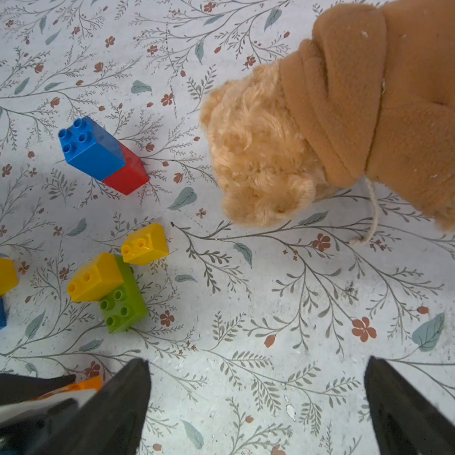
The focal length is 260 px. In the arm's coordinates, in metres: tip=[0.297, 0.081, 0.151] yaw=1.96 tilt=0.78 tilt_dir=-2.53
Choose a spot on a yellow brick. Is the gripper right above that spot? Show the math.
Yellow brick: at (96, 277)
Where the gripper would land: (293, 338)
Error right in the picture ≈ -0.165 m
Error up in the picture ≈ 0.046 m
Picture right, in the arm's axes = (cos(yaw), sin(yaw)) = (cos(1.96), sin(1.96)) = (-0.379, 0.925)
Picture up, in the arm's axes = (-sin(yaw), cos(yaw)) = (-0.925, -0.379)
Move = error right × picture right + error up × picture up = -0.165 × (-0.379, 0.925) + 0.046 × (-0.925, -0.379) = (0.020, -0.170) m
Target = tip + move = (0.297, 0.081) + (0.020, -0.170) = (0.317, -0.089) m
Length of the move = √(0.020² + (-0.170)²) = 0.171 m
Lined up (within 0.02 m)? 0.171 ≥ 0.02, so no
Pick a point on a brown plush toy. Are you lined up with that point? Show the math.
Brown plush toy: at (441, 98)
Where the gripper would land: (293, 338)
Error right in the picture ≈ 0.097 m
Error up in the picture ≈ 0.130 m
Picture right, in the arm's axes = (cos(yaw), sin(yaw)) = (cos(1.96), sin(1.96)) = (-0.379, 0.925)
Picture up, in the arm's axes = (-sin(yaw), cos(yaw)) = (-0.925, -0.379)
Move = error right × picture right + error up × picture up = 0.097 × (-0.379, 0.925) + 0.130 × (-0.925, -0.379) = (-0.157, 0.040) m
Target = tip + move = (0.297, 0.081) + (-0.157, 0.040) = (0.140, 0.121) m
Length of the move = √((-0.157)² + 0.040²) = 0.162 m
Lined up (within 0.02 m)? 0.162 ≥ 0.02, so no
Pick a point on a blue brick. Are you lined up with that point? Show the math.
Blue brick: at (91, 149)
Where the gripper would land: (293, 338)
Error right in the picture ≈ -0.164 m
Error up in the picture ≈ 0.145 m
Picture right, in the arm's axes = (cos(yaw), sin(yaw)) = (cos(1.96), sin(1.96)) = (-0.379, 0.925)
Picture up, in the arm's axes = (-sin(yaw), cos(yaw)) = (-0.925, -0.379)
Move = error right × picture right + error up × picture up = -0.164 × (-0.379, 0.925) + 0.145 × (-0.925, -0.379) = (-0.072, -0.207) m
Target = tip + move = (0.297, 0.081) + (-0.072, -0.207) = (0.225, -0.126) m
Length of the move = √((-0.072)² + (-0.207)²) = 0.219 m
Lined up (within 0.02 m)? 0.219 ≥ 0.02, so no
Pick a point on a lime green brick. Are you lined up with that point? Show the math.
Lime green brick: at (122, 305)
Where the gripper would land: (293, 338)
Error right in the picture ≈ -0.157 m
Error up in the picture ≈ 0.025 m
Picture right, in the arm's axes = (cos(yaw), sin(yaw)) = (cos(1.96), sin(1.96)) = (-0.379, 0.925)
Picture up, in the arm's axes = (-sin(yaw), cos(yaw)) = (-0.925, -0.379)
Move = error right × picture right + error up × picture up = -0.157 × (-0.379, 0.925) + 0.025 × (-0.925, -0.379) = (0.036, -0.155) m
Target = tip + move = (0.297, 0.081) + (0.036, -0.155) = (0.333, -0.074) m
Length of the move = √(0.036² + (-0.155)²) = 0.159 m
Lined up (within 0.02 m)? 0.159 ≥ 0.02, so no
